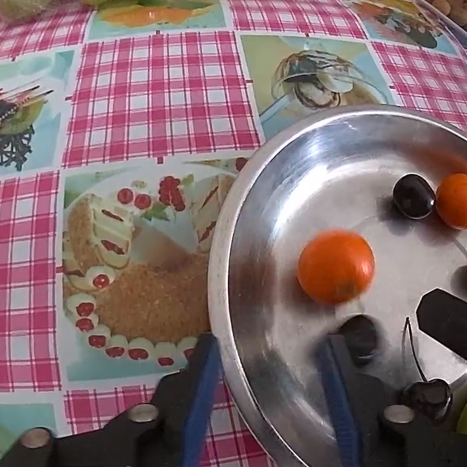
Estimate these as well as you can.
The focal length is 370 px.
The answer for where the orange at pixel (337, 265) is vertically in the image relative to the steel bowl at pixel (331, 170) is down.
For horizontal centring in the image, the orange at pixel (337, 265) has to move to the left.
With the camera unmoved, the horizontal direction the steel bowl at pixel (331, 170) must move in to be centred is left.
